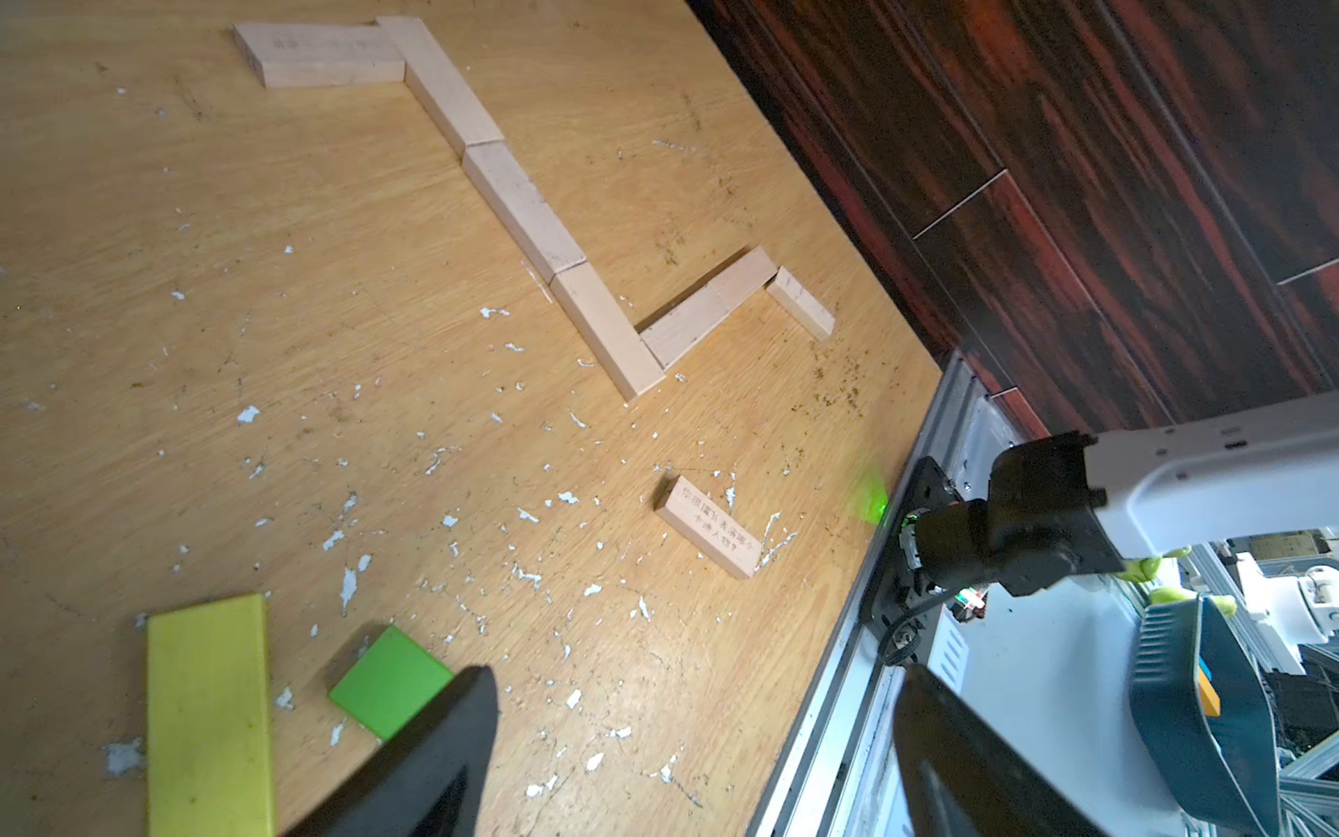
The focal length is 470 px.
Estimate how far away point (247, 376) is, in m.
0.21
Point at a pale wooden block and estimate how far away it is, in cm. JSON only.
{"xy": [583, 294], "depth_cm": 30.4}
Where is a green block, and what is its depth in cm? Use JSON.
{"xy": [397, 678], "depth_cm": 19.0}
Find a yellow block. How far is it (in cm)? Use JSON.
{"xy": [211, 771], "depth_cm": 15.6}
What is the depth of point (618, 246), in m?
0.35
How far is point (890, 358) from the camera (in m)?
0.53
